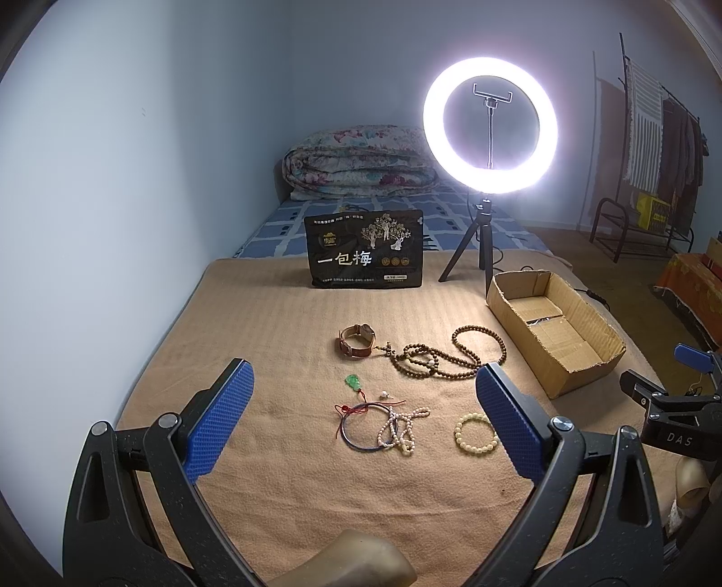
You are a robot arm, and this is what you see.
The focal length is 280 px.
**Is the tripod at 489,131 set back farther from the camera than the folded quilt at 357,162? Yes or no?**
No

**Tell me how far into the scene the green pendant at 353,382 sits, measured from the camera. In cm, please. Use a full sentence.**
The green pendant at 353,382 is at a depth of 38.1 cm.

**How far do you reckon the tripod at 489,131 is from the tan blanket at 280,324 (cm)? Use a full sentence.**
Measured point to point, the tripod at 489,131 and the tan blanket at 280,324 are 52.2 cm apart.

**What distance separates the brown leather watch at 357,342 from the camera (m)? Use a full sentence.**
From where the picture was taken, the brown leather watch at 357,342 is about 0.451 m away.

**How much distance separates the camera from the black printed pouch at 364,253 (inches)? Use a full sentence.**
The black printed pouch at 364,253 lies at roughly 22.3 in from the camera.

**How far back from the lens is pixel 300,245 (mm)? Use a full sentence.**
Looking through the camera, pixel 300,245 is about 802 mm away.

